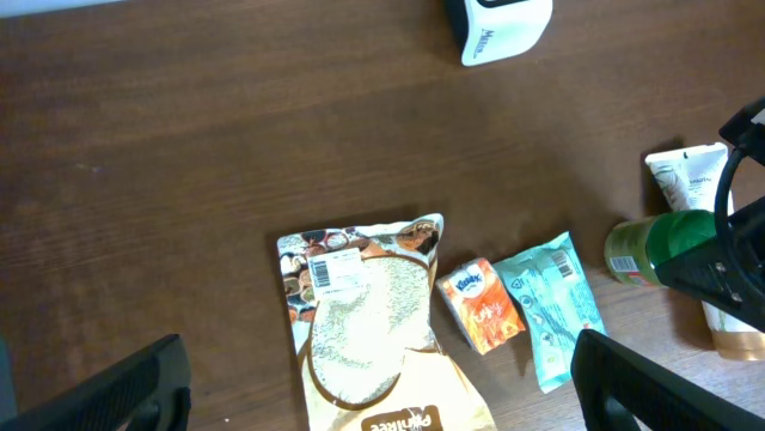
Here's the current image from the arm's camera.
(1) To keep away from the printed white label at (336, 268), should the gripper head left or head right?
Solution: right
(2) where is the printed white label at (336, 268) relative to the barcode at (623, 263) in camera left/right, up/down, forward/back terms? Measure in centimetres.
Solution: 27.2 centimetres left; 0.3 centimetres down; 1.0 centimetres back
